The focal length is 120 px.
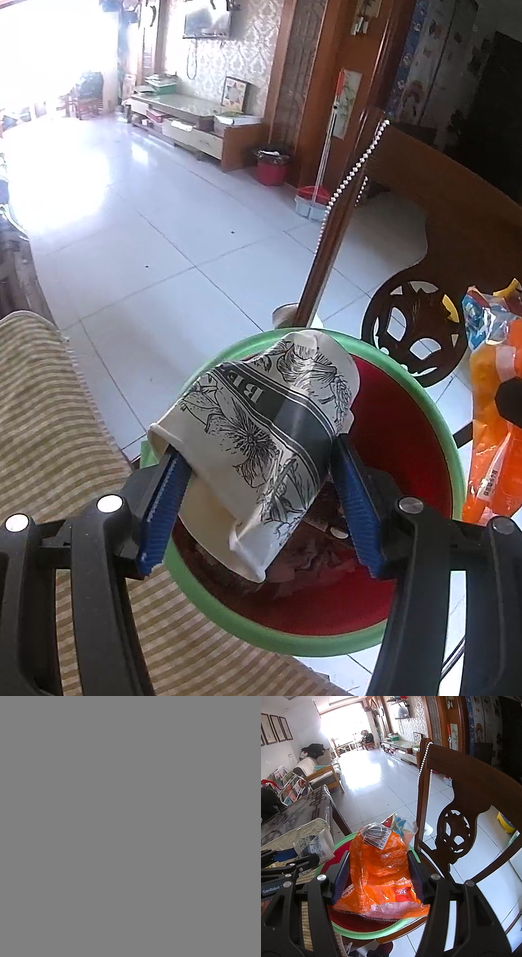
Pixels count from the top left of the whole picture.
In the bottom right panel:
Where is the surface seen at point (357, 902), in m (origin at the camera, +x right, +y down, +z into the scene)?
(-0.032, 0.076, 0.102)

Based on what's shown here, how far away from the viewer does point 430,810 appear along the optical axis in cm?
143.9

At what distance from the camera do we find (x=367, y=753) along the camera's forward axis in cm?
382.9

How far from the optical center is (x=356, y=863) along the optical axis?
108mm

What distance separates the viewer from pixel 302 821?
481 millimetres

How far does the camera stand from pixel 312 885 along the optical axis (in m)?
0.060

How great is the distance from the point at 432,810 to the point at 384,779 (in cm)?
116.1

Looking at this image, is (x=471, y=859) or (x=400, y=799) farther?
(x=400, y=799)

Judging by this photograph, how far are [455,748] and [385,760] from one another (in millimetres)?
1934

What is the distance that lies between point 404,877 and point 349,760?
4371 mm

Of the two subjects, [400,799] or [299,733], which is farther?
[299,733]

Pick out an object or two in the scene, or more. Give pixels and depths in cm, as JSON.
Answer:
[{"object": "wooden chair", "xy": [470, 800], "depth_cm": 28.4}, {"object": "orange snack bag", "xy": [381, 872], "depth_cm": 11.4}]

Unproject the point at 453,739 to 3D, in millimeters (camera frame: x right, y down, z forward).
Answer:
(995, -1294, 1353)

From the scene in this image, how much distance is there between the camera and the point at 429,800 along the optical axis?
1562 millimetres

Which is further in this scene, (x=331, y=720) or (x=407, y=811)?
(x=331, y=720)

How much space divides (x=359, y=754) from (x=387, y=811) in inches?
139.53

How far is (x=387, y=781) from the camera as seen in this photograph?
2.101 metres

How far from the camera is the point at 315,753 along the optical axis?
2.400m
